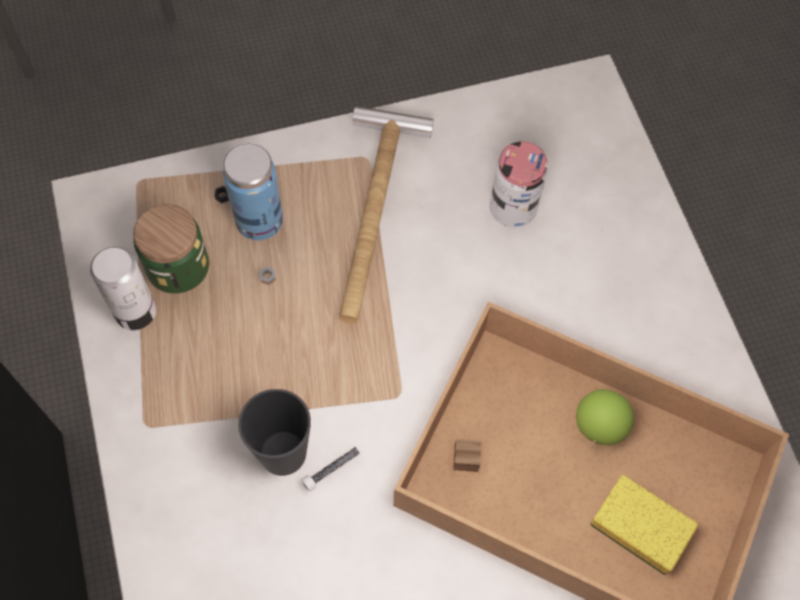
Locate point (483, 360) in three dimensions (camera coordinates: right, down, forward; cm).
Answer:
(10.5, 7.6, 132.7)

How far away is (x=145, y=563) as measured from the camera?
1215mm

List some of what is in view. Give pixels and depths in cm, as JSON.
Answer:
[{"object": "sponge", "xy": [644, 525], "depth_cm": 121.1}]

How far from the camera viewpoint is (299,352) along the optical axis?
1330 millimetres

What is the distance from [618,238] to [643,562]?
1.409 feet

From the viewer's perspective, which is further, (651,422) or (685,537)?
(651,422)

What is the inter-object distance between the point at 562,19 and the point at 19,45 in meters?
1.359

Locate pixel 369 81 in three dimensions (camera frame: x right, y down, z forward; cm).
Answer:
(-7.7, -54.9, 265.1)

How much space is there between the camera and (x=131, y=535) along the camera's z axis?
4.030 feet

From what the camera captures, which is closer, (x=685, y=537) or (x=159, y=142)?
(x=685, y=537)

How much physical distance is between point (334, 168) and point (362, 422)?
368mm

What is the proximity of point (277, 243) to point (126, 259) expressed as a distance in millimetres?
229

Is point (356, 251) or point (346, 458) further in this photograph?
point (356, 251)

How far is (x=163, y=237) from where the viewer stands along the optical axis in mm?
1286

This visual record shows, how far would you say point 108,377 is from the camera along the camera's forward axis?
131.2 centimetres

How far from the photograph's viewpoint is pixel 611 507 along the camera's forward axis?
4.001ft

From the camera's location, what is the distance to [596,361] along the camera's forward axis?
1.274m

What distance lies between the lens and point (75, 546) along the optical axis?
6.885 ft
